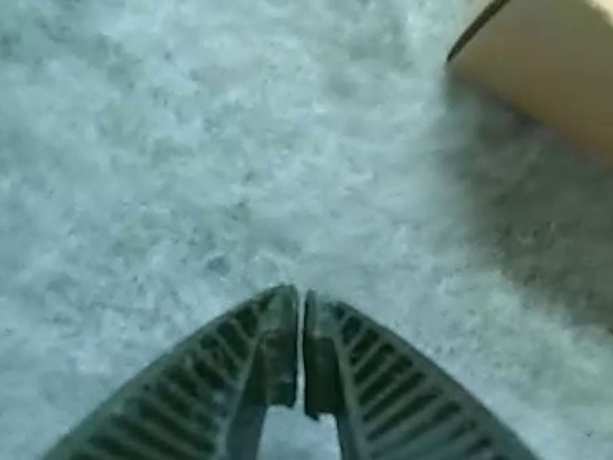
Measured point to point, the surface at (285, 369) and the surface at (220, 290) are 3 cm apart.
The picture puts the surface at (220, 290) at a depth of 14 cm.
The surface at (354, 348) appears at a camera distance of 11 cm.
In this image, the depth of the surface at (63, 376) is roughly 14 cm.
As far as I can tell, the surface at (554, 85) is 13 cm from the camera.
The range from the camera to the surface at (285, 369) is 12 cm.
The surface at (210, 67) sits 14 cm from the camera.
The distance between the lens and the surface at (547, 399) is 15 cm.
